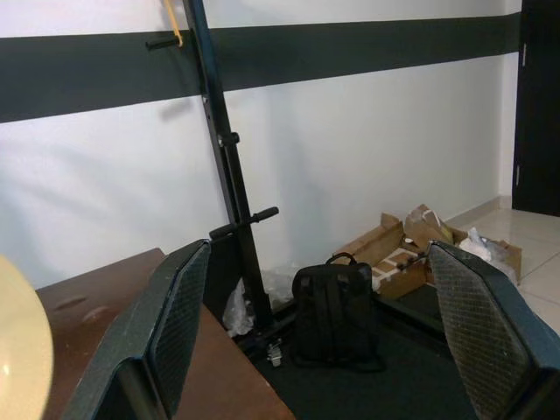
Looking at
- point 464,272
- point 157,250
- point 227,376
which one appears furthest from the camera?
point 157,250

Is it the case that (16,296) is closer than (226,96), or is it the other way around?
(16,296)

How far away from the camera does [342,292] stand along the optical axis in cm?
110.9

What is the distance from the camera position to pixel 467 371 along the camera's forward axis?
87 millimetres

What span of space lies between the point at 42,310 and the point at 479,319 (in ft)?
0.888

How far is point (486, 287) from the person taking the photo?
81 millimetres

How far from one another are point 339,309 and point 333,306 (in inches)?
0.85

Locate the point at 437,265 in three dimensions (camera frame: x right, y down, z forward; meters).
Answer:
(0.047, 0.019, 0.106)

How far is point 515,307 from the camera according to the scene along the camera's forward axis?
0.074 meters

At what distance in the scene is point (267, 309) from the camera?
117.6cm

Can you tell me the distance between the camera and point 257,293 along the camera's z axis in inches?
44.86

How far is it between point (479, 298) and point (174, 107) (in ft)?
3.649

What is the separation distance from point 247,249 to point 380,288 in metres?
0.573

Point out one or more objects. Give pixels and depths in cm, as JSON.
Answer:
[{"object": "black stand", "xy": [229, 175], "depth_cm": 101.2}, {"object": "black backpack", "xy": [334, 318], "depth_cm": 110.6}]

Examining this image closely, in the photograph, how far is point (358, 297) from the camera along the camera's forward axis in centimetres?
112.6

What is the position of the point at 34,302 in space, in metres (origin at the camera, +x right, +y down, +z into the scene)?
(-0.171, 0.068, 0.243)

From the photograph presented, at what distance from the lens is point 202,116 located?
1.134 meters
